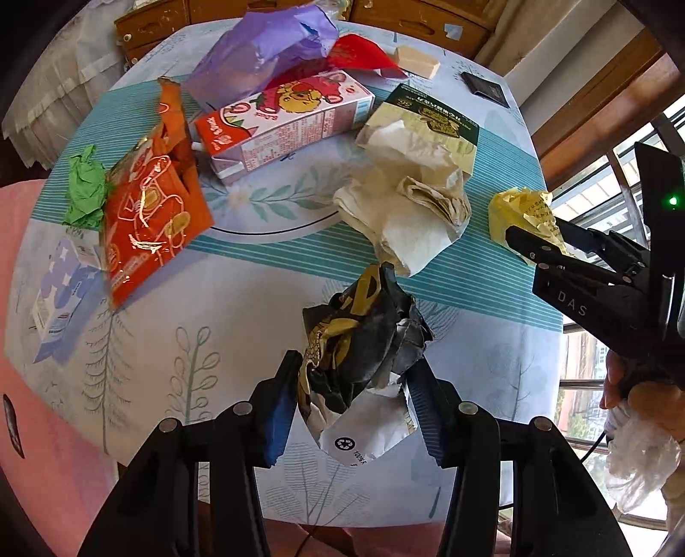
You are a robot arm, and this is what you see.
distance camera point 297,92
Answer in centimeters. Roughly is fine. 13 centimeters.
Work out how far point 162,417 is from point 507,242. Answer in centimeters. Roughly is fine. 24 centimeters.
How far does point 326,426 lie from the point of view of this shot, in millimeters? 86 millimeters.
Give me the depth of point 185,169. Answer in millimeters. 119 millimeters.
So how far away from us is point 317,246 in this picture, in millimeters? 142 millimeters.
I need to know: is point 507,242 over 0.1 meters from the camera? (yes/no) Yes.
